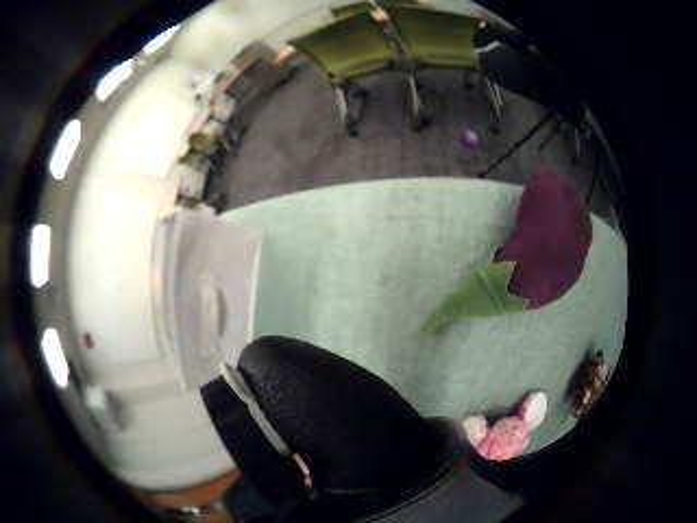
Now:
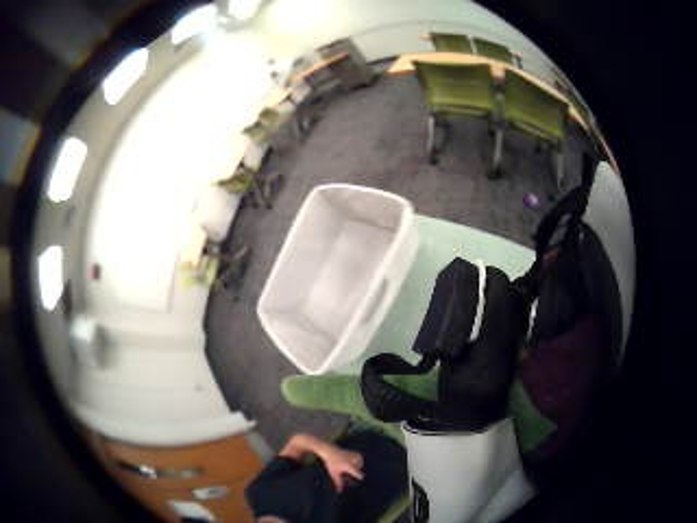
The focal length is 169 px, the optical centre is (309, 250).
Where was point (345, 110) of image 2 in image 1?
[268, 111]
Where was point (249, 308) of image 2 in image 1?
hidden
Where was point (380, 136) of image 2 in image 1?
[301, 126]
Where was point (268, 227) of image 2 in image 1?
hidden
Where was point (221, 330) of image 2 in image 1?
hidden
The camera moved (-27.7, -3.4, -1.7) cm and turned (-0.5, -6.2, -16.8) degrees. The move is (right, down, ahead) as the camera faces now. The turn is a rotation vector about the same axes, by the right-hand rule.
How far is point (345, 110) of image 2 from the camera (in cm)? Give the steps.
In image 1: (268, 111)
Lens distortion: too large to triangulate
Depth by eye ~ 184.9 cm
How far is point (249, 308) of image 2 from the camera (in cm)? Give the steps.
In image 1: hidden, so can't triangulate
Depth by eye ~ 185.9 cm
